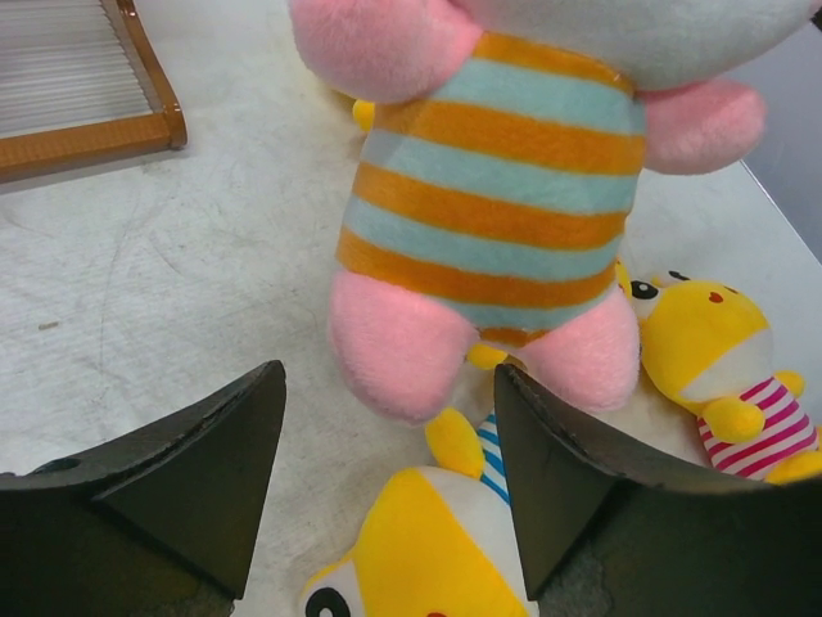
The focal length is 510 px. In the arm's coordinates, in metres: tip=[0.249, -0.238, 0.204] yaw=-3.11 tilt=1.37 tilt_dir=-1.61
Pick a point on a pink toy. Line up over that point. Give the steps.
Pink toy: pixel (527, 112)
Going straight down, the gripper lands at: (391, 372)
Offset right in the image ≈ 0.010 m
Offset up in the image ≈ 0.039 m
Image right, in the arm's axes = (cos(yaw), sin(yaw)) = (cos(-3.11), sin(-3.11)) = (-1.000, -0.032)
Image up, in the arm's axes = (-sin(yaw), cos(yaw)) = (0.032, -1.000)
Move = offset right * image right + offset up * image up = 0.010 * (-1.000, -0.032) + 0.039 * (0.032, -1.000) = (-0.009, -0.039) m
Goal = tip + move = (0.249, -0.238) + (-0.009, -0.039) = (0.240, -0.277) m
Distance to move = sqrt((-0.009)^2 + (-0.039)^2) = 0.040 m
Lined up to begin with (within 0.02 m)? 0.040 >= 0.02, so no
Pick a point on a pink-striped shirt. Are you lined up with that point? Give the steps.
Pink-striped shirt: pixel (789, 433)
Going straight down, the gripper lands at: (391, 372)
Offset right in the image ≈ 0.325 m
Offset up in the image ≈ 0.035 m (measured parallel to the ground, though from here the point appears below the landing spot)
Image right, in the arm's axes = (cos(yaw), sin(yaw)) = (cos(-3.11), sin(-3.11)) = (-1.000, -0.032)
Image up, in the arm's axes = (-sin(yaw), cos(yaw)) = (0.032, -1.000)
Move = offset right * image right + offset up * image up = 0.325 * (-1.000, -0.032) + 0.035 * (0.032, -1.000) = (-0.324, -0.045) m
Goal = tip + move = (0.249, -0.238) + (-0.324, -0.045) = (-0.075, -0.283) m
Distance to move = sqrt((-0.324)^2 + (-0.045)^2) = 0.327 m
Lined up (within 0.02 m)? 0.327 >= 0.02, so no
